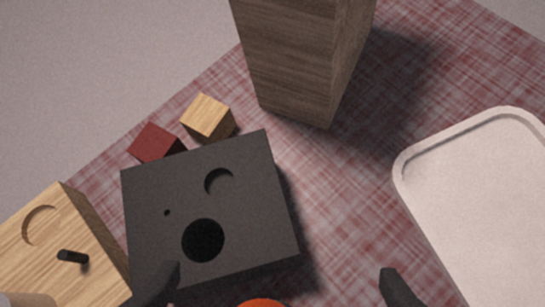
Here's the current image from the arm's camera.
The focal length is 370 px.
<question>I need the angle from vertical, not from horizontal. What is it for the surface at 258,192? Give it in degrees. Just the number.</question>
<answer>90</answer>
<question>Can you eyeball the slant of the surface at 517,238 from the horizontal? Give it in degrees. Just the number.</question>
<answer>0</answer>
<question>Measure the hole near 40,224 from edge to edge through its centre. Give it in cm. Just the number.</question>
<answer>3.5</answer>
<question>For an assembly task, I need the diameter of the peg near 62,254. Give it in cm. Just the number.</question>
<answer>0.8</answer>
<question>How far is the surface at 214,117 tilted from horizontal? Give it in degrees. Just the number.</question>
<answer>0</answer>
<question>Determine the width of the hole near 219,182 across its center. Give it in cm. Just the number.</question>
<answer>2.4</answer>
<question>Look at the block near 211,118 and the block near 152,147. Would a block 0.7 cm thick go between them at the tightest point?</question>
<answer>yes</answer>
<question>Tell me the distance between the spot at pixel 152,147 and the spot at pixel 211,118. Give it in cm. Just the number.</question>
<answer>6.0</answer>
